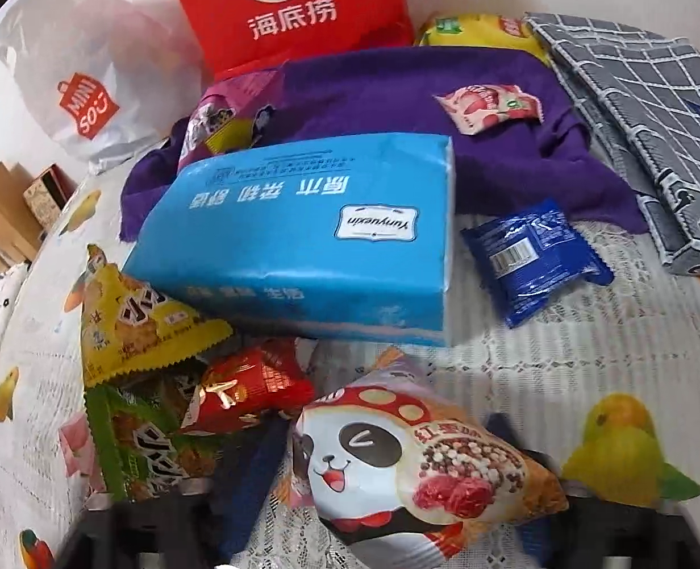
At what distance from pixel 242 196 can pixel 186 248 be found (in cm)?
3.2

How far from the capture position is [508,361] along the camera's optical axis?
0.447 feet

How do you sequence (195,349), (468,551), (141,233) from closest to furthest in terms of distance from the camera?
(468,551)
(195,349)
(141,233)

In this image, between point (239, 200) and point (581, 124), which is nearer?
point (239, 200)

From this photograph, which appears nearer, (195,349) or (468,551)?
(468,551)

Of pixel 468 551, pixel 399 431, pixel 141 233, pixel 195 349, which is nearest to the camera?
pixel 399 431

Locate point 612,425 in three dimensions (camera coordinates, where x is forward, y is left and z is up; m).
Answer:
(0.107, -0.110, -0.056)

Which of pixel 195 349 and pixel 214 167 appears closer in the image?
pixel 195 349

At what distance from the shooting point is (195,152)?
258 millimetres

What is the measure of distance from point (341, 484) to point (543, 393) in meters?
0.099

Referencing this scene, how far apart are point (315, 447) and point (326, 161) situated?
0.367 ft

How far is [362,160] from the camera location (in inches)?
5.41

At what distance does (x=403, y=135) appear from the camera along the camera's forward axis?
146 mm

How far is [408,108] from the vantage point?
26.3 cm

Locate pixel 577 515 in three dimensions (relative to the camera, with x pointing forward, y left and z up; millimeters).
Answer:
(53, -50, -51)

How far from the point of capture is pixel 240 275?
0.125 meters

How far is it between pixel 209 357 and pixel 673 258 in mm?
243

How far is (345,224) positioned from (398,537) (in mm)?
97

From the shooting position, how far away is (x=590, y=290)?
144mm

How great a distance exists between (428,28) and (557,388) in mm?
358

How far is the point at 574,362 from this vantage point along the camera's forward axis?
12.8cm

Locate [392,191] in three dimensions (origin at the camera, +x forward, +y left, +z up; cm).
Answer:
(12.5, -1.5, 3.4)

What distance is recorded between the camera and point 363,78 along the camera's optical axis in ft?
1.014
